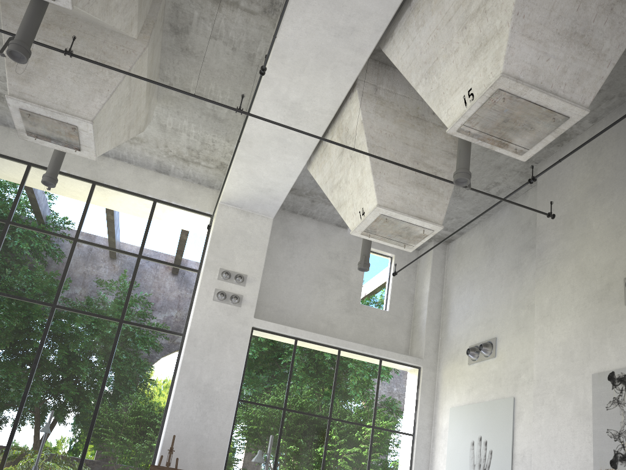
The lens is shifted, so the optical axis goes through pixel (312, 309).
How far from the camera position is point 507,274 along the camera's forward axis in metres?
12.1

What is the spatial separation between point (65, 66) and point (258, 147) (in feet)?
13.3

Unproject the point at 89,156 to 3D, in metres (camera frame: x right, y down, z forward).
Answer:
(-3.49, -2.38, 8.38)

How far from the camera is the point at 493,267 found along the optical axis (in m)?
12.7

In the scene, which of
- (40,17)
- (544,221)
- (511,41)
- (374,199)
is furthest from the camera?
(544,221)

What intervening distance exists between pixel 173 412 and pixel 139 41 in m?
7.22

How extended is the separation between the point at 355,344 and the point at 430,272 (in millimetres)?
3179

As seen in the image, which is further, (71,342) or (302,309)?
(71,342)

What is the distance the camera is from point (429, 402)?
1370cm

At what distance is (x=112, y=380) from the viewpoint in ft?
83.5

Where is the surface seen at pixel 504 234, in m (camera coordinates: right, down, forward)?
(4.50, -1.77, 12.60)

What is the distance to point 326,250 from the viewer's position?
48.6ft

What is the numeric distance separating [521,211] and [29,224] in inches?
986

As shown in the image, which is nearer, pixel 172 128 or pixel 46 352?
pixel 172 128

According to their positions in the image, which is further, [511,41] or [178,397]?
[178,397]

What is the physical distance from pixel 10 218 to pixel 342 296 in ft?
27.2

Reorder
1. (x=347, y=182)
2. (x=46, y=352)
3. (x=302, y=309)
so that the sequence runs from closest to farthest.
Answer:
(x=347, y=182) → (x=302, y=309) → (x=46, y=352)

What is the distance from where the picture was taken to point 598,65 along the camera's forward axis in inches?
234

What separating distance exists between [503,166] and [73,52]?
27.6ft

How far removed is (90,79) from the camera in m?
7.73

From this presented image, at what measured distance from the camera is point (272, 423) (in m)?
27.1

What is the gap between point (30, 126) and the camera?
7.81 metres

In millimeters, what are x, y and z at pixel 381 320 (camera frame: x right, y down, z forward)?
(1894, 292, 14790)
